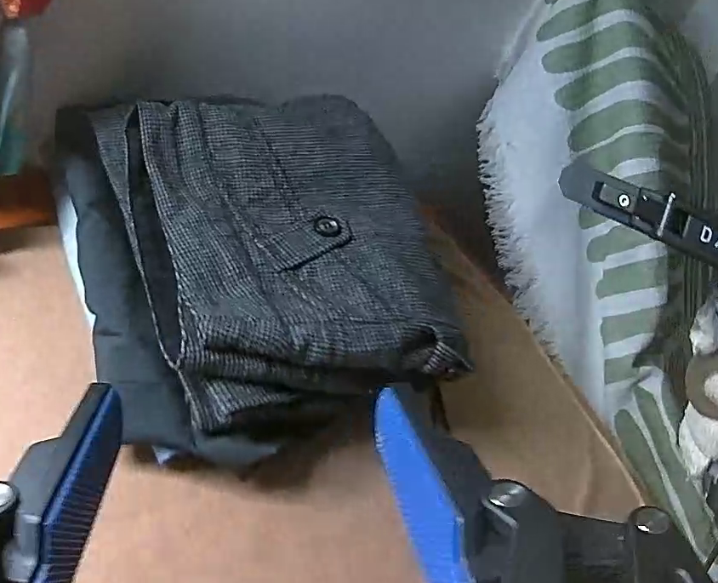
Prompt: Could you tell me how far apart point (614,322) and point (438,513) really are? No need to be exact.
Response: 540 mm

Prompt: Point (129,305) nearer to the lens than point (438,513)?
Response: No

Prompt: Range to point (507,282)? No need to be exact.
Response: 580 mm

Prompt: Can you tell me which is farther away, point (195,176) or point (614,322)?
Response: Point (614,322)

Prompt: Distance from camera to point (63,90): does it exceed 500 mm?
Response: No

Prompt: Could you work out the distance between point (63,90) and point (93,443)? No need to be exact.
Response: 362 mm

Prompt: What is the depth value of point (93,443)? No need to be exact.
Response: 88 mm

